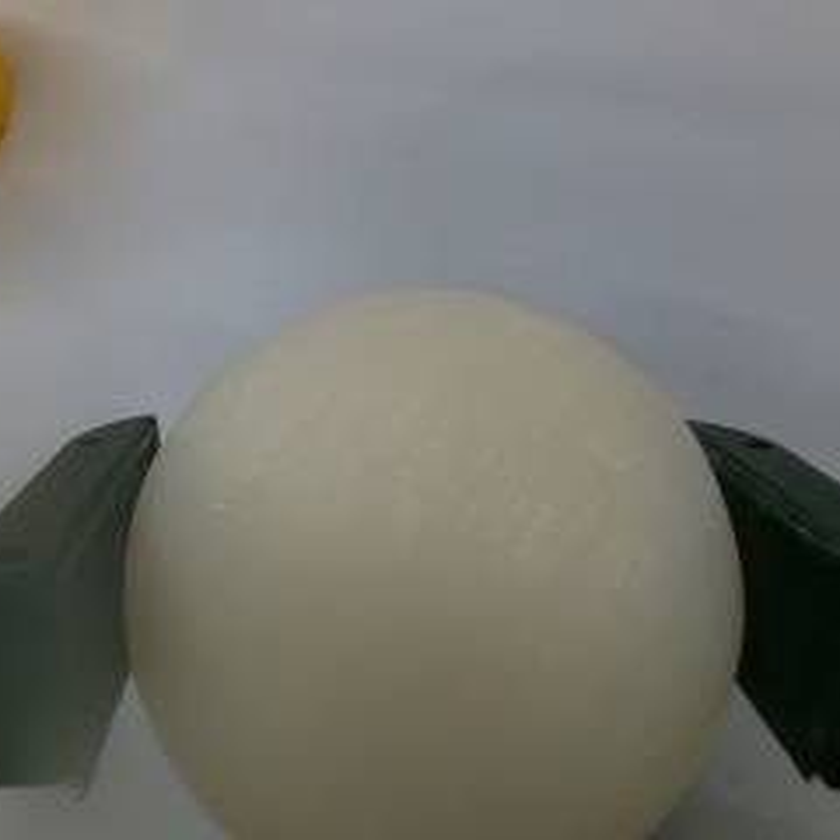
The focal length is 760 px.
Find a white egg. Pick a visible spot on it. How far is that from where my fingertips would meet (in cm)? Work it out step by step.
Where the fingertips would meet: pixel (409, 463), depth ~ 11.2 cm
White egg: pixel (435, 575), depth ~ 7.0 cm
Ahead = object depth - fingertip depth = 7.0 - 11.2 = -4.2 cm
Right of the fingertips ~ -0.1 cm
Down from the fingertips ~ 0.8 cm
Total distance = sqrt(ahead**2 + right**2 + down**2) = sqrt((-4.2)**2 + (-0.1)**2 + 0.8**2) = 4.3 cm
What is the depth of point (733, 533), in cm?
8.1
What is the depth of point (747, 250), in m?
0.143
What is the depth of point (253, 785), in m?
0.073
